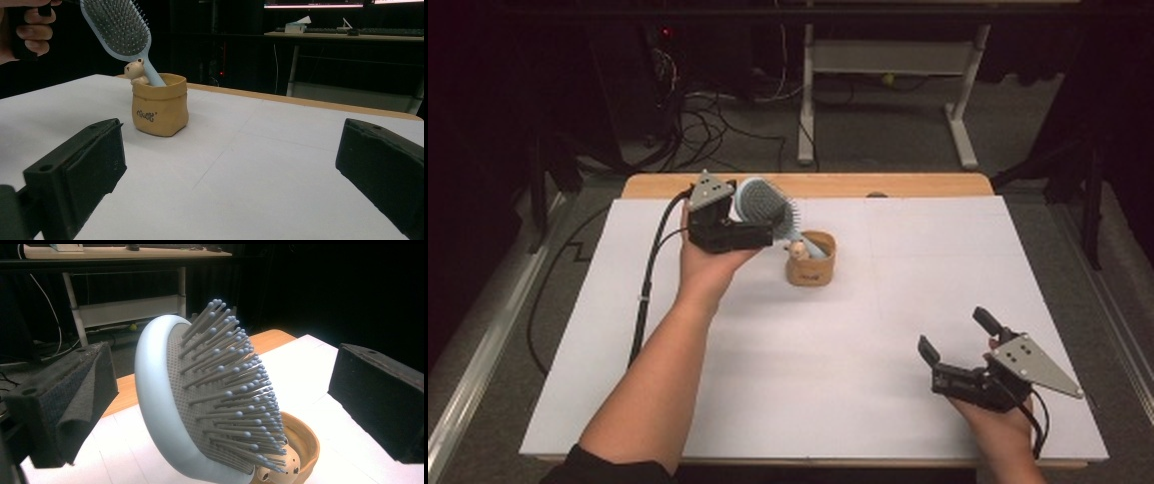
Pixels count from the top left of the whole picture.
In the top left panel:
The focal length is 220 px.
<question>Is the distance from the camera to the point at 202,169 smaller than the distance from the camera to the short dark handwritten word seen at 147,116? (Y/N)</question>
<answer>Y.</answer>
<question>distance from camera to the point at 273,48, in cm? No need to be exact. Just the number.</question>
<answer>166</answer>
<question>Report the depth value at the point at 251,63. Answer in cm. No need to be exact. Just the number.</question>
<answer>170</answer>
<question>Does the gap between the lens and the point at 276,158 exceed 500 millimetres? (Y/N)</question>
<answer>N.</answer>
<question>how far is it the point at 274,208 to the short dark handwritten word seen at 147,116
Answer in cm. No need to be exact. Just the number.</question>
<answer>20</answer>
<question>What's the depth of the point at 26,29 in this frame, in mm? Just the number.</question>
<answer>248</answer>
